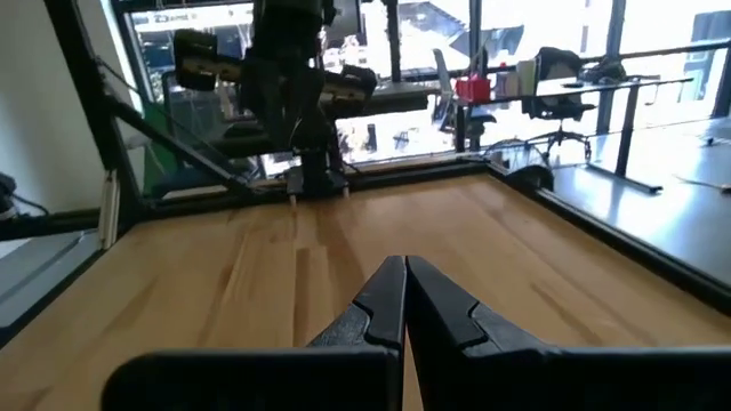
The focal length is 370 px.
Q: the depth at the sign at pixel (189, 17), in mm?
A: 2995 mm
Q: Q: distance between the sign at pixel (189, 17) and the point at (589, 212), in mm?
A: 3427 mm
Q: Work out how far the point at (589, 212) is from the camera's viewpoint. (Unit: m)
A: 0.542 m
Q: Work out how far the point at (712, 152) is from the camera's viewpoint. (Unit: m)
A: 3.367 m
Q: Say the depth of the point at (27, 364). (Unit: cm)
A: 36.9 cm
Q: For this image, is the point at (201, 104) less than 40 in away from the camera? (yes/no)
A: no
